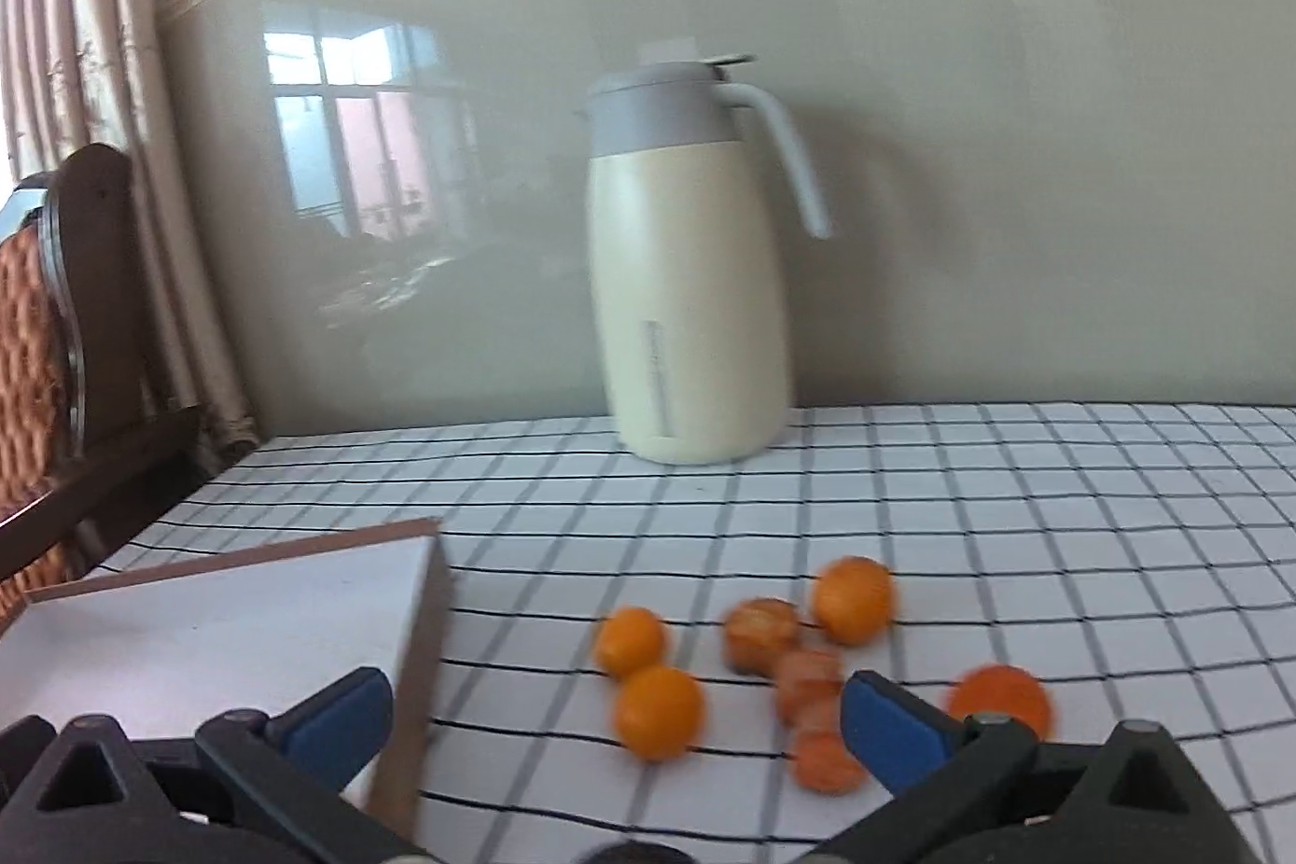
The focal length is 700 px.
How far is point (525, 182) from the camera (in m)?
0.55
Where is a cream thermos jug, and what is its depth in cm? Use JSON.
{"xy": [684, 267], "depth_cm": 41.4}
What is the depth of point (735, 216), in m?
0.41
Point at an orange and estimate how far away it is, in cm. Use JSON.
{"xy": [659, 714], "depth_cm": 24.1}
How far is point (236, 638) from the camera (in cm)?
35.5
